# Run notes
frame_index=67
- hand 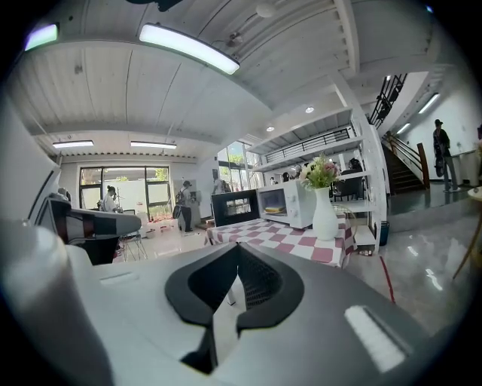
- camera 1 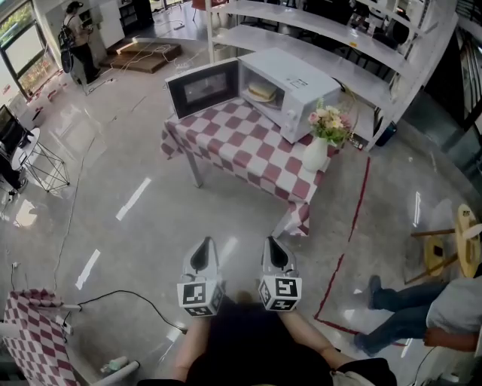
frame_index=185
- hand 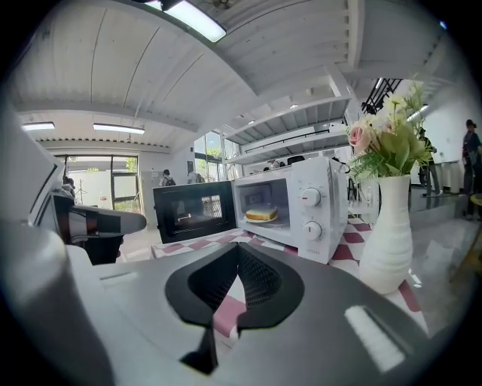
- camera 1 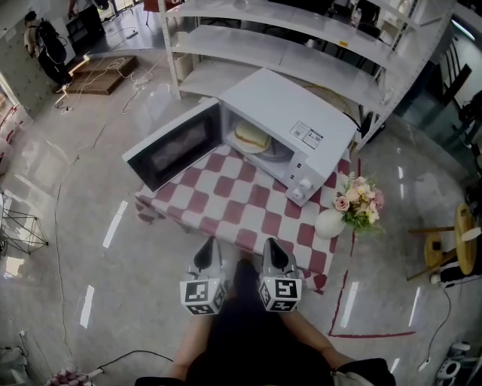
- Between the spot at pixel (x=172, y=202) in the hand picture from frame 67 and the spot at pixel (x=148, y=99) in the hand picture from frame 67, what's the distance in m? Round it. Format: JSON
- {"estimate_m": 3.6}
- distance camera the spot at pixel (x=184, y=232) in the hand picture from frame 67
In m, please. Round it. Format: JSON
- {"estimate_m": 3.5}
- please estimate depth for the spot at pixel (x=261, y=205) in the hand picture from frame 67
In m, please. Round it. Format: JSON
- {"estimate_m": 0.9}
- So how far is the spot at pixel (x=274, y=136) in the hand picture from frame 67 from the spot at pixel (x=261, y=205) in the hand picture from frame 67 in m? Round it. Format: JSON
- {"estimate_m": 1.4}
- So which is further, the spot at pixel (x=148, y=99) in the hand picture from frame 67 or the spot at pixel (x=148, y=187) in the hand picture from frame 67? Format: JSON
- {"estimate": "spot at pixel (x=148, y=187) in the hand picture from frame 67"}
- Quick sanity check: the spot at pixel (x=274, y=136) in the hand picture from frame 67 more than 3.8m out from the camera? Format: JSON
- {"estimate": false}
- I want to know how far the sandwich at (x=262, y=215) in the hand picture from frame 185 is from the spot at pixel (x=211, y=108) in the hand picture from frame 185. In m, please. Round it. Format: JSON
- {"estimate_m": 2.8}
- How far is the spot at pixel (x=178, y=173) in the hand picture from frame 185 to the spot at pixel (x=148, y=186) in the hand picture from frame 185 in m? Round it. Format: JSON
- {"estimate_m": 1.4}
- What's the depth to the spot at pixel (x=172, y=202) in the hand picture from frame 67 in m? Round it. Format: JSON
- {"estimate_m": 4.1}
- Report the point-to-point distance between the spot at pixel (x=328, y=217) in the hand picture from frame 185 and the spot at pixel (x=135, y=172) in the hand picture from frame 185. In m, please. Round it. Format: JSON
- {"estimate_m": 4.9}
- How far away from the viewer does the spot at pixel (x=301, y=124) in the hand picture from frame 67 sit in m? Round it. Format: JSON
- {"estimate_m": 1.4}
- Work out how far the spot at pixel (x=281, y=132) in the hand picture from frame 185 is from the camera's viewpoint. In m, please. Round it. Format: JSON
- {"estimate_m": 1.8}
